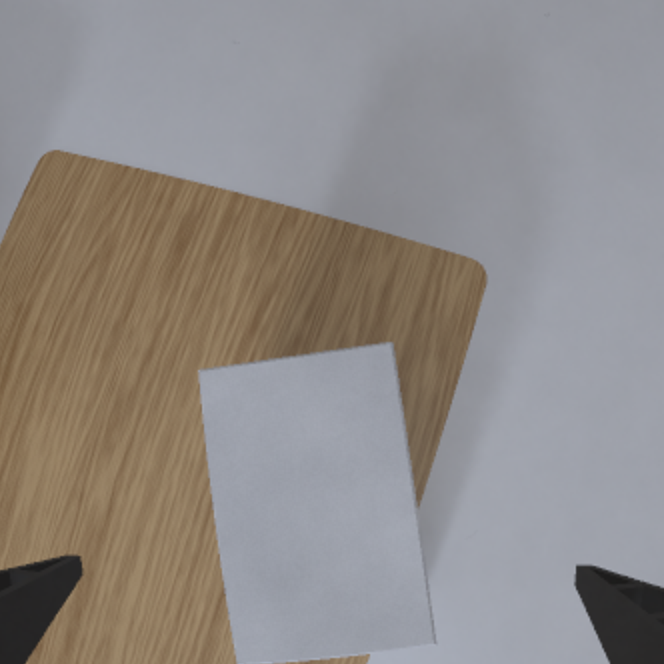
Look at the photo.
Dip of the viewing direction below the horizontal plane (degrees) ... 76°
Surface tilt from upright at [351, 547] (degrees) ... 90°
